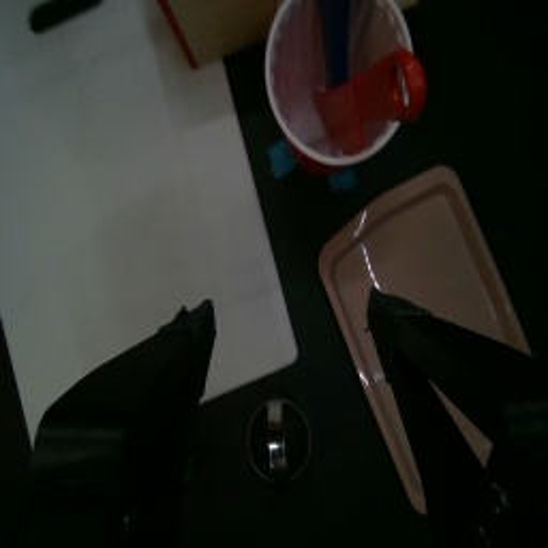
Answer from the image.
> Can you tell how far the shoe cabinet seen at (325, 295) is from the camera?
No shoe cabinet in this image
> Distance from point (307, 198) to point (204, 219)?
Roughly 3.9 inches
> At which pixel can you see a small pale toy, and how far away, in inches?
Not visible
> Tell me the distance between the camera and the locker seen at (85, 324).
Not in view
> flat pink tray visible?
Yep
